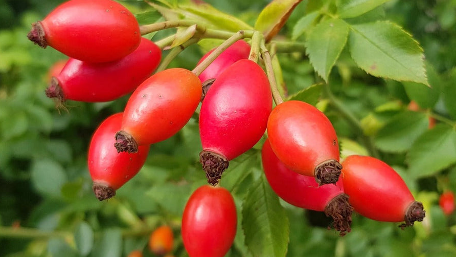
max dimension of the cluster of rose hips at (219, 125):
0.078 metres.
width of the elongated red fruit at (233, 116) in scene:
0.012 metres.
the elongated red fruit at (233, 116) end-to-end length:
0.022 metres.
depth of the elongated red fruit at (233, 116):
0.099 metres.
